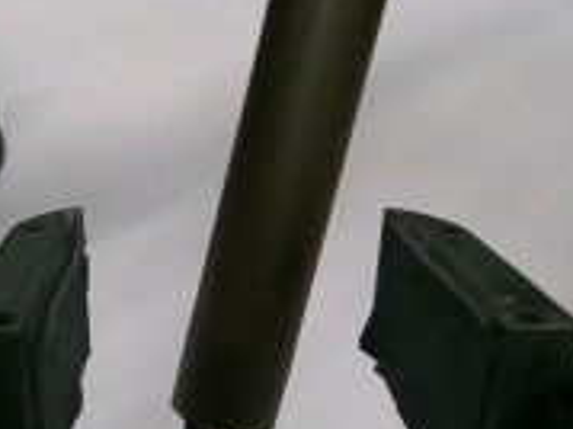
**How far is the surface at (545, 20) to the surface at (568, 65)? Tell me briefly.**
It comes to 5.1 cm.

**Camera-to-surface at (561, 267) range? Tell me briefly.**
Roughly 25.5 cm from the viewpoint.

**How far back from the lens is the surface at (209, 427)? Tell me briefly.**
Its depth is about 10.2 cm.

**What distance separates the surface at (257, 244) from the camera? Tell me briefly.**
9.9 cm or so.

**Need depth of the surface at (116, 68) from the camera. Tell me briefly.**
31.3 cm from the camera.

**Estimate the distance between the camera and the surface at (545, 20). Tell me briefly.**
The camera is 41.4 cm from the surface at (545, 20).

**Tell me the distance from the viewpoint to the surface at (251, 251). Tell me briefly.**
It's roughly 9.9 cm from the lens.

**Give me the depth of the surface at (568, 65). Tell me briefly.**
About 37.4 cm from the camera.

